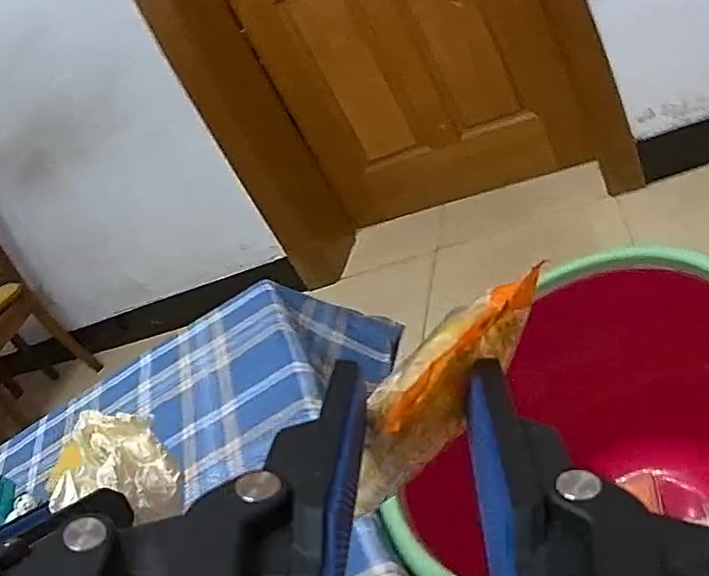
farther from camera (the point at column 589, row 503 vs the point at column 414, row 261): point at column 414, row 261
depth to the point at column 152, row 134 (centimetres): 151
larger camera distance the point at column 607, row 234 or the point at column 288, row 267: point at column 288, row 267
the point at column 414, row 261 ↔ the point at column 152, row 134 distance (centimetres): 81
depth at the point at column 302, row 24 (centimetres): 148
depth to the point at column 371, row 309 (centimetres): 149
d(the point at column 302, row 24, the point at column 589, row 503) (centimetres): 160
